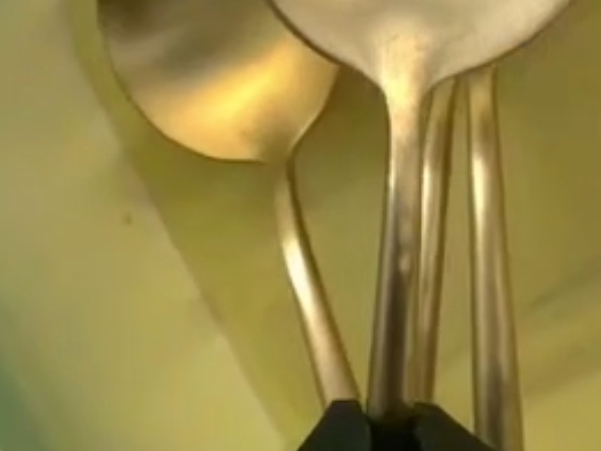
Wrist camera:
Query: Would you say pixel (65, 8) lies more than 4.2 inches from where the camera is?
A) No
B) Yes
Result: B
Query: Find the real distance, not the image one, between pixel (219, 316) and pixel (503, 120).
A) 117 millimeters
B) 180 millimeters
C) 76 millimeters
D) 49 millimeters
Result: C
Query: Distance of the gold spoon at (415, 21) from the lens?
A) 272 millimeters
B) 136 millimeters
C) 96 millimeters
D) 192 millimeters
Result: C
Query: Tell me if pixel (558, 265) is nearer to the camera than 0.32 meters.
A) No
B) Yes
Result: B
